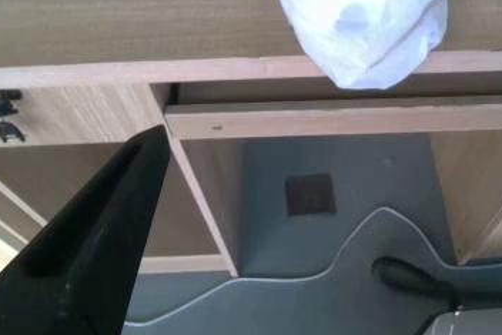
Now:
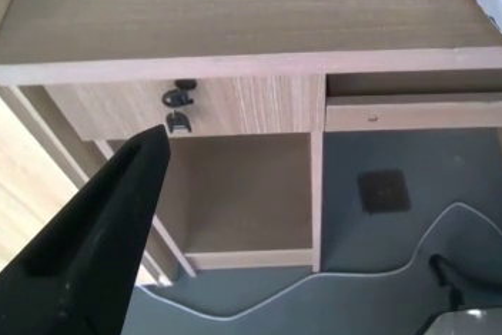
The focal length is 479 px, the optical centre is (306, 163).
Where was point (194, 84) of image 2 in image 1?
[19, 94]
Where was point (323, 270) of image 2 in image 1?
[241, 275]
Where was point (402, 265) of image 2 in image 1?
[323, 270]
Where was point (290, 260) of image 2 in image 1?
[200, 265]
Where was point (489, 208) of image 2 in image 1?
[415, 213]
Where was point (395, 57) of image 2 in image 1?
[204, 66]
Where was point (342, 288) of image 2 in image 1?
[261, 293]
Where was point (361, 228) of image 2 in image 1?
[284, 233]
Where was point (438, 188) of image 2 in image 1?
[366, 193]
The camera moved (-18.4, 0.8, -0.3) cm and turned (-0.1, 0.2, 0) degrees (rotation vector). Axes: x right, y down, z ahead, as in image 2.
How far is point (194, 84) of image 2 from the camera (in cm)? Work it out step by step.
Match in image 1: (19, 94)
Lens distortion: small
With the camera's turn undone = (19, 94) rotated by (0.1, -0.2, 0) degrees = (17, 93)
Disparity in x = 17 − 194 = -177 px
Pixels from centre = 17 − 306 = -289 px
Depth = (focal length × move right − pixels from centre × move ahead) ÷ disparity = (479 × (-18.4) − (-289) × (-0.3)) ÷ (-177) = (-8813.6 − 86.7) ÷ (-177) = -8900.3 ÷ (-177) = 50.3 cm
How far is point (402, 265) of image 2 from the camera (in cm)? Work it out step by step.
Match in image 1: (323, 270)
Lens distortion: small
With the camera's turn undone = (323, 270) rotated by (0.1, -0.2, 0) degrees = (321, 269)
Disparity in x = 321 − 402 = -81 px
Pixels from centre = 321 − 306 = 15 px
Depth = (focal length × move right − pixels from centre × move ahead) ÷ disparity = (479 × (-18.4) − 15 × (-0.3)) ÷ (-81) = (-8813.6 − (-4.5)) ÷ (-81) = -8809.1 ÷ (-81) = 108.8 cm
